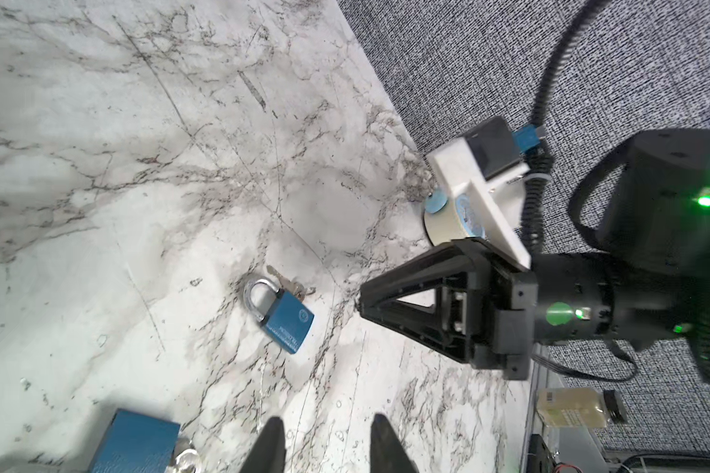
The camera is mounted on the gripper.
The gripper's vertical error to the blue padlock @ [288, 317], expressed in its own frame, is 73 mm down.
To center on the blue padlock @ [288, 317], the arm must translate left.
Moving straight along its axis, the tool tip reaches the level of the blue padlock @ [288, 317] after 146 mm.
